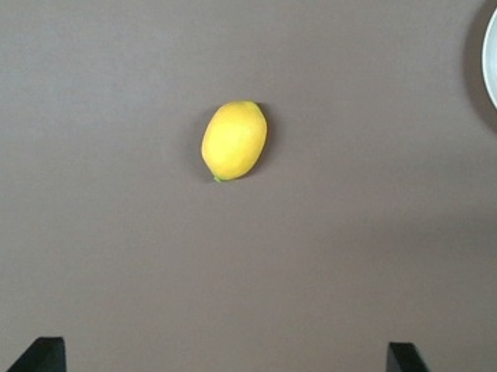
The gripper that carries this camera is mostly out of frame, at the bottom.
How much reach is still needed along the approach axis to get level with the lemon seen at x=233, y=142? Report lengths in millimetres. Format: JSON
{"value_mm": 400}

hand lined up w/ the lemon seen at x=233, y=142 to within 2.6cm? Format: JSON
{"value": false}

